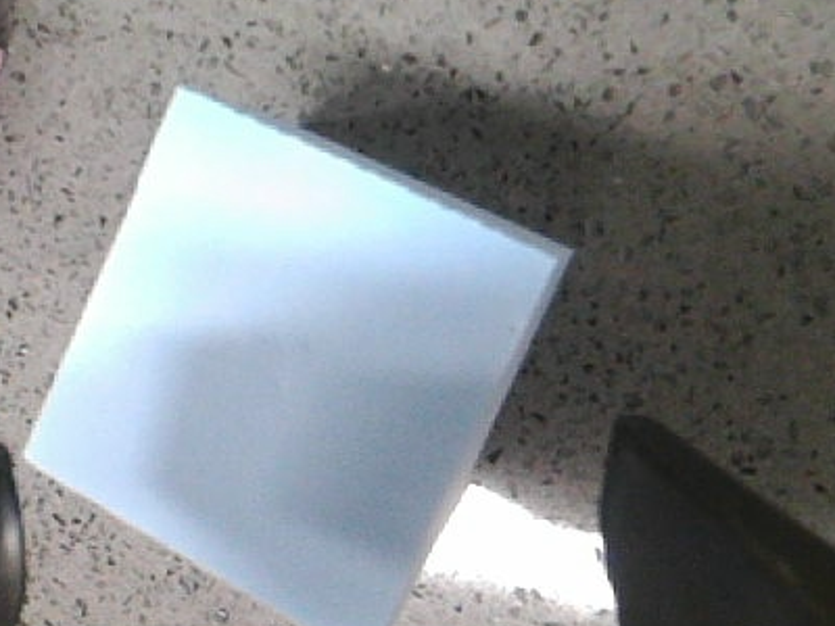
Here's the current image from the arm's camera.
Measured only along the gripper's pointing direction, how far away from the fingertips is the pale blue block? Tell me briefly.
0.03m from the fingertips.

